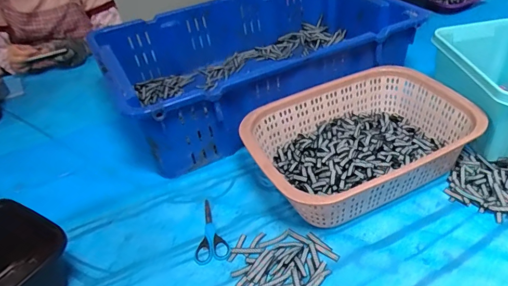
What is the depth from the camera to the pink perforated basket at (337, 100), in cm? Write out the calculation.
Opposite edges: (274, 186), (462, 95)
Actual size across the line of sight ≈ 37.6 cm
Size in the image = √((462 − 274)² + (186 − 95)²) = 209 px
Focal length ≈ 400 px
Depth = focal length × actual size ÷ size in the image = 400 × 37.6 ÷ 209 = 72.0 cm
